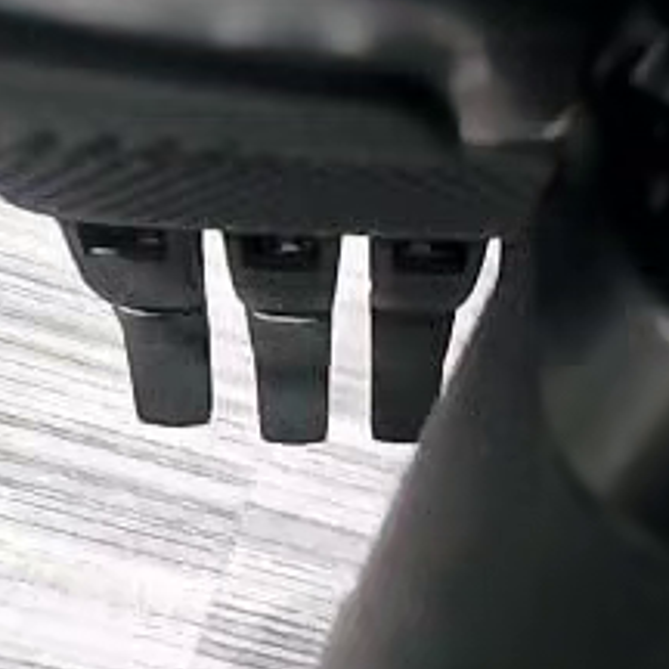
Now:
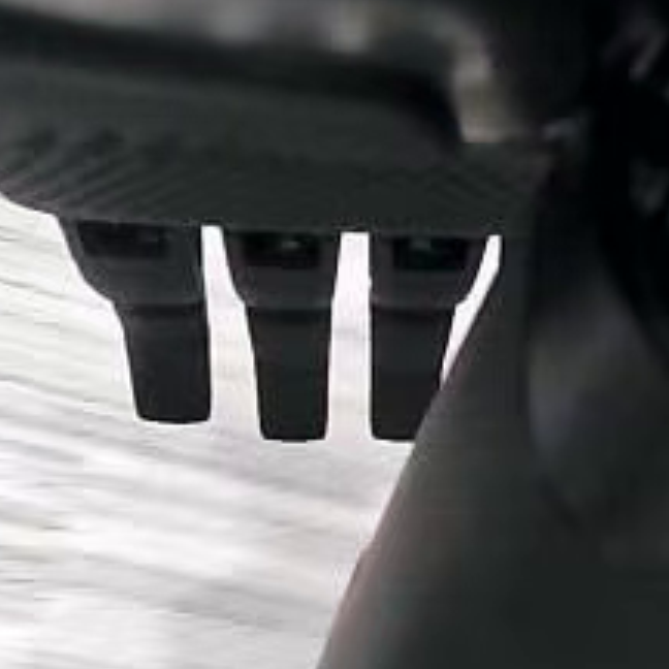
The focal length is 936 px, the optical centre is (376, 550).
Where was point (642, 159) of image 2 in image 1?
on the gripper
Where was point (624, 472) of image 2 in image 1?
on the gripper
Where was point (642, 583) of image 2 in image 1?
on the gripper
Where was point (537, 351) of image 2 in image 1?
on the gripper
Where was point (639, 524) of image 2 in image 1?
on the gripper
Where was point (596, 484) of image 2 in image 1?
on the gripper
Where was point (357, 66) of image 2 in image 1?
on the gripper
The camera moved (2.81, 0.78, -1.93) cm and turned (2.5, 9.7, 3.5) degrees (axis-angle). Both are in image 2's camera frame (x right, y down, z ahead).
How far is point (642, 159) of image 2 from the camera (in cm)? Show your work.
Match in image 1: it moves with the camera, so can't triangulate
Estimated depth: about 5.6 cm
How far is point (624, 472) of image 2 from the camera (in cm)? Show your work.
Match in image 1: it moves with the camera, so can't triangulate
Estimated depth: about 6.2 cm
